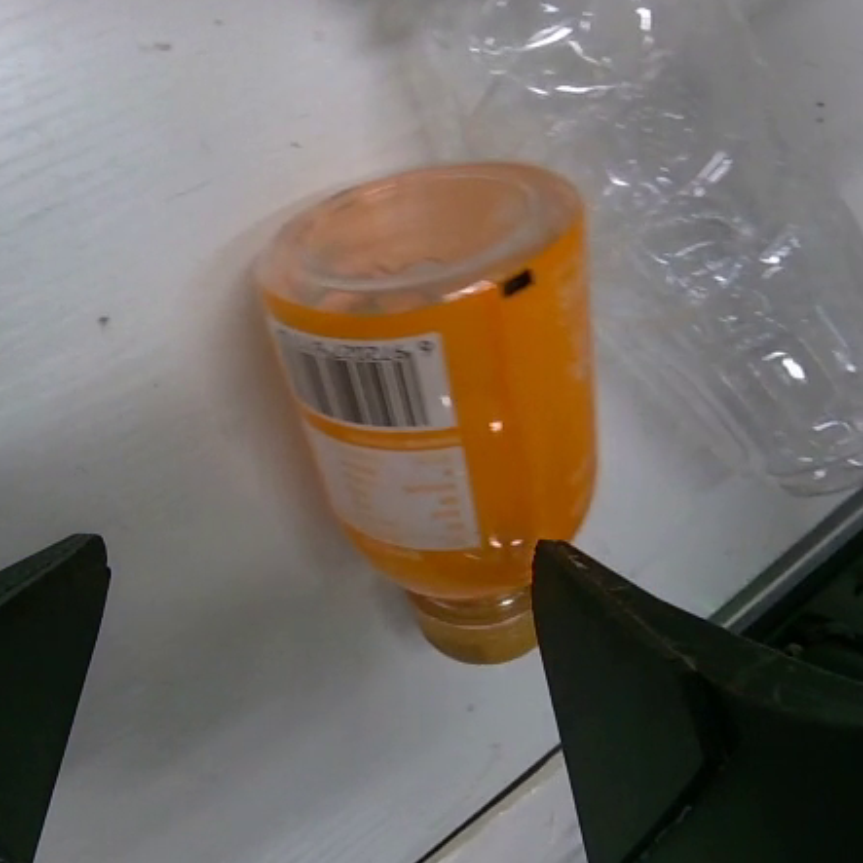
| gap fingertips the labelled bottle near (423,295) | 5.4 cm |
